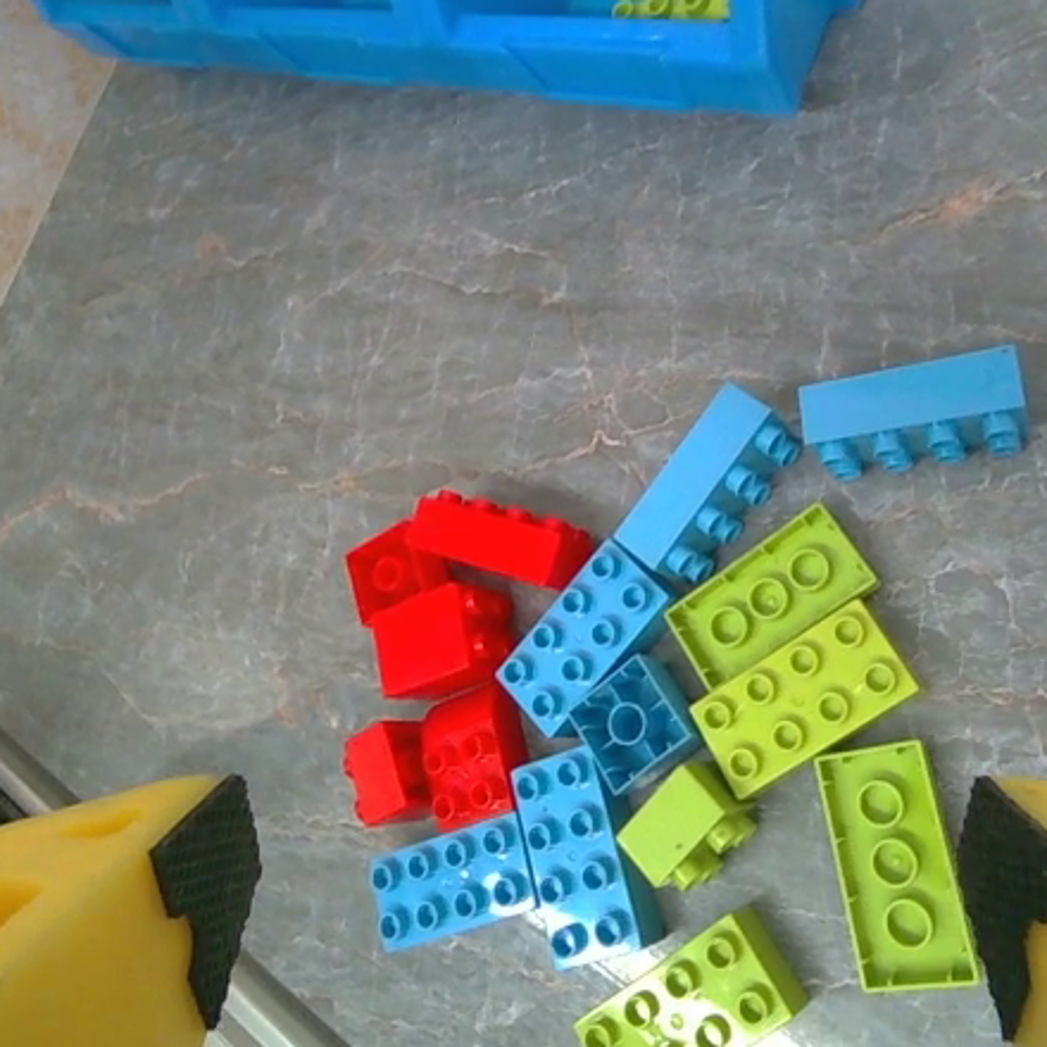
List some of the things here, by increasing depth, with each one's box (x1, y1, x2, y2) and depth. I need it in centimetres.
- green toy brick: [576, 907, 807, 1047], 26.7 cm
- green toy brick: [816, 740, 980, 992], 26.7 cm
- blue toy brick: [800, 345, 1028, 481], 26.9 cm
- green toy brick: [619, 761, 757, 890], 27.2 cm
- green toy brick: [692, 600, 919, 797], 27.5 cm
- blue toy brick: [514, 747, 664, 968], 29.1 cm
- blue toy brick: [614, 383, 800, 585], 29.6 cm
- green toy brick: [666, 504, 878, 690], 29.9 cm
- blue toy brick: [571, 654, 700, 795], 30.6 cm
- blue toy brick: [497, 540, 671, 738], 31.4 cm
- blue toy brick: [371, 814, 538, 952], 31.5 cm
- red toy brick: [407, 490, 597, 590], 32.4 cm
- red toy brick: [343, 721, 431, 828], 32.6 cm
- red toy brick: [421, 681, 528, 830], 32.6 cm
- red toy brick: [371, 583, 516, 700], 32.6 cm
- red toy brick: [345, 521, 450, 626], 35.9 cm

